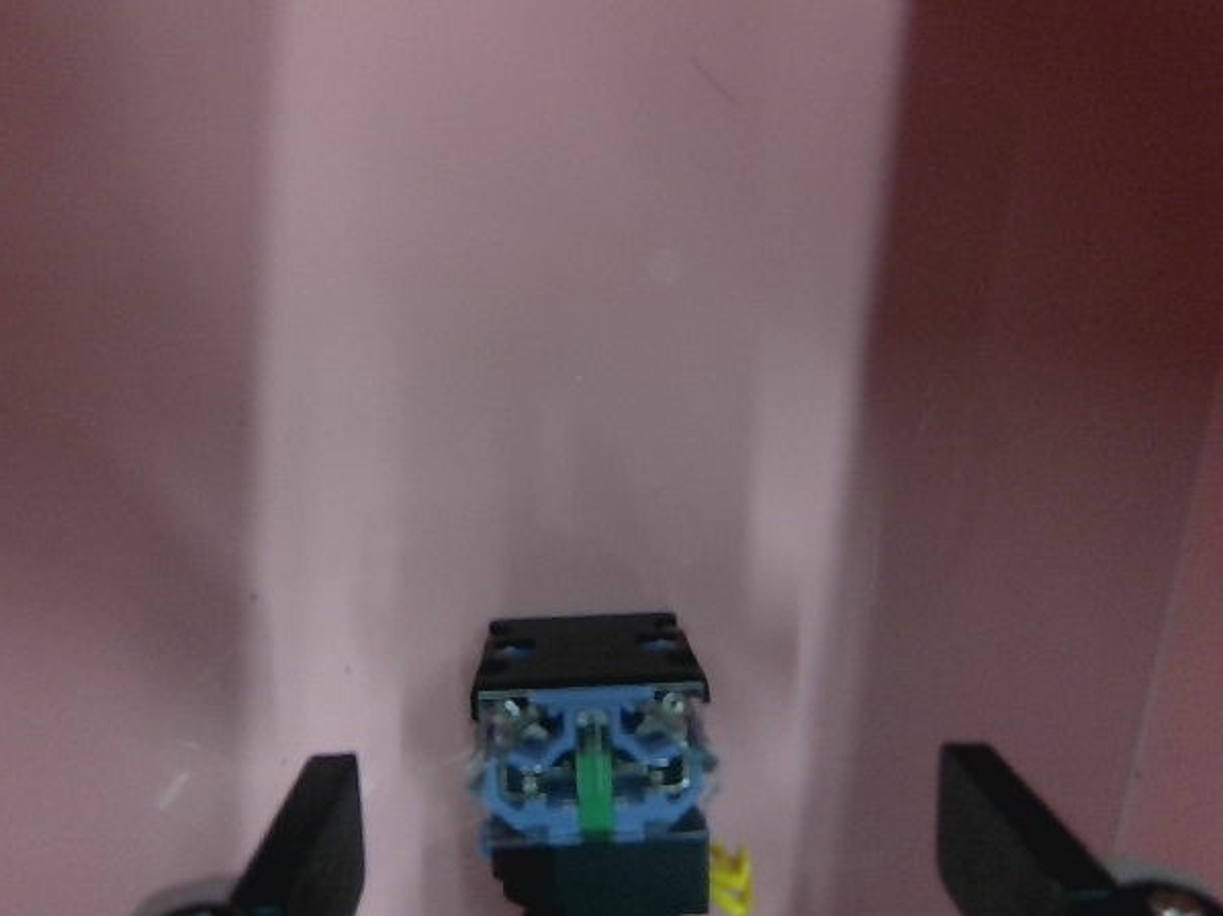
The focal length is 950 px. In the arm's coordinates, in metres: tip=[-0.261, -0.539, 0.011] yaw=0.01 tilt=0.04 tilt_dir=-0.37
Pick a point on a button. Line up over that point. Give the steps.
Button: pixel (590, 773)
Where the gripper would land: (643, 770)
Offset right in the picture ≈ -0.010 m
Offset up in the picture ≈ 0.011 m
Picture right, in the arm's axes = (cos(yaw), sin(yaw)) = (cos(0.01), sin(0.01)) = (1.000, 0.010)
Picture up, in the arm's axes = (-sin(yaw), cos(yaw)) = (-0.010, 1.000)
Move = offset right × picture right + offset up × picture up = -0.010 × (1.000, 0.010) + 0.011 × (-0.010, 1.000) = (-0.010, 0.011) m
New position = tip + move = (-0.261, -0.539) + (-0.010, 0.011) = (-0.271, -0.528) m
Length of the move = √((-0.010)² + 0.011²) = 0.015 m
Lined up to begin with (within 0.02 m)? 0.015 < 0.02, so yes
